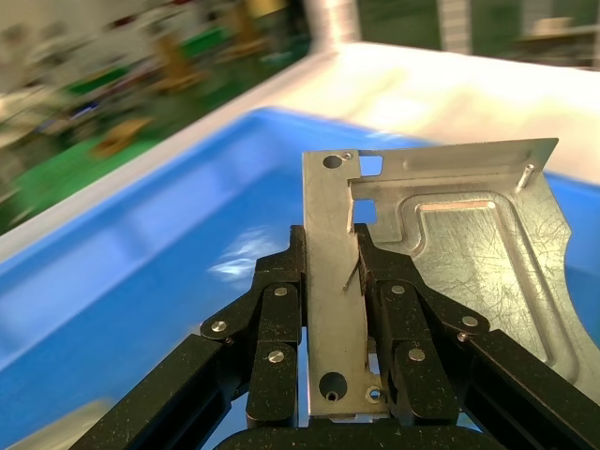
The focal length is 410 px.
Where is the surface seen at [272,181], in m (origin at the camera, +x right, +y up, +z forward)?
(-0.028, 0.044, 0.416)

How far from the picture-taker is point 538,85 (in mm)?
498

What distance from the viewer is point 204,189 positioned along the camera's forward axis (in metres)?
0.381

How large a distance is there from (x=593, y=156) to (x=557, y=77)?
0.154 meters

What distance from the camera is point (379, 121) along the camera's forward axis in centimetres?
49.8

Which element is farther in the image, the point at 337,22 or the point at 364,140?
the point at 337,22

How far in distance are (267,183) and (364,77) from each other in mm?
265

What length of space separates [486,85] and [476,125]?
0.089 meters

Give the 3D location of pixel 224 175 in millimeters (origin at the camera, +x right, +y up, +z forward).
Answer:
(-72, 47, 391)

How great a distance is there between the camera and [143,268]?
0.365 metres

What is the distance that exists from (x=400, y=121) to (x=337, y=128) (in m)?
0.165

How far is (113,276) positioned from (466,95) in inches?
18.20

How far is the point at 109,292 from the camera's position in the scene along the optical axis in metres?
0.352

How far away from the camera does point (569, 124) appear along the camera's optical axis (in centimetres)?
44.2

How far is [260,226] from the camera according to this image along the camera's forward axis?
378 millimetres

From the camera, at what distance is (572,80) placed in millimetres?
487

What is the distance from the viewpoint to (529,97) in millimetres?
491

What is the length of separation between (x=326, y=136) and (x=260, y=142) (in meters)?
0.071

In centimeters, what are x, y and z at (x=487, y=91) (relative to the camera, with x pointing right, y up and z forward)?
(23.9, 17.0, 51.8)
